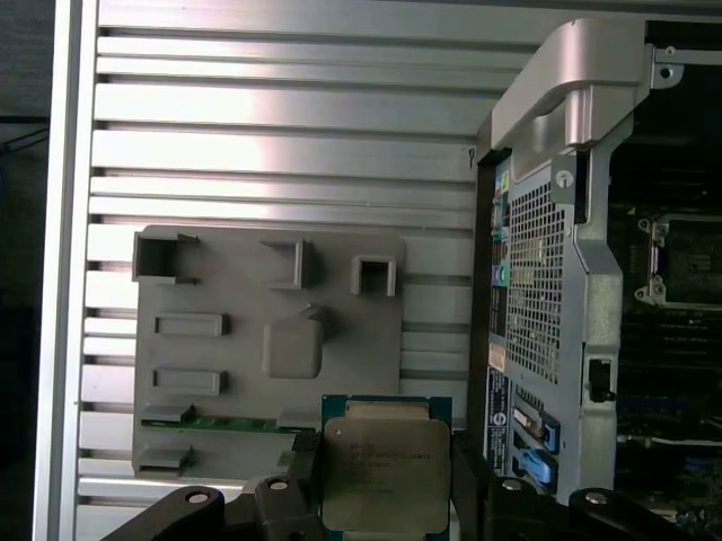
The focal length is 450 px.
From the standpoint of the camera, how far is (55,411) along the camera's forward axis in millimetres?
377

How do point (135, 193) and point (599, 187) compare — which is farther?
point (135, 193)

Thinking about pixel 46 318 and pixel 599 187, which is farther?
pixel 46 318

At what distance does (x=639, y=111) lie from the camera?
0.919 feet

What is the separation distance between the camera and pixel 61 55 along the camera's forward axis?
0.38 metres

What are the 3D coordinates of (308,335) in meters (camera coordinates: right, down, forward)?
(-0.026, 0.031, 0.229)

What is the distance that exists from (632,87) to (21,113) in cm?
154.4

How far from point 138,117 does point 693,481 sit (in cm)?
54.3

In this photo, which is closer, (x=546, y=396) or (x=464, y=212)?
(x=546, y=396)

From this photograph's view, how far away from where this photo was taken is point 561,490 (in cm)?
22.2

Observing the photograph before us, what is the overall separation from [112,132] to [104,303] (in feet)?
0.48

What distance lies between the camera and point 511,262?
31.3 centimetres

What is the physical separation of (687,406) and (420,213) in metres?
0.25

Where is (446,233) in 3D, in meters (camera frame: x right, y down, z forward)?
(0.073, -0.035, 0.376)

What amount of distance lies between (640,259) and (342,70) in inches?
11.32

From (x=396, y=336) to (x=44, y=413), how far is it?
0.30 meters

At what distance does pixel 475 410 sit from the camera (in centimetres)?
35.8

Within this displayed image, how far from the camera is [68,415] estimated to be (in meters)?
0.38

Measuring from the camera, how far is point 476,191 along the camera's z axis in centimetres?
36.1

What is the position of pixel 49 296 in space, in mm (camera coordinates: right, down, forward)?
(-263, 19, 376)

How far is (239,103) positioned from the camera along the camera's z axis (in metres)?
0.38
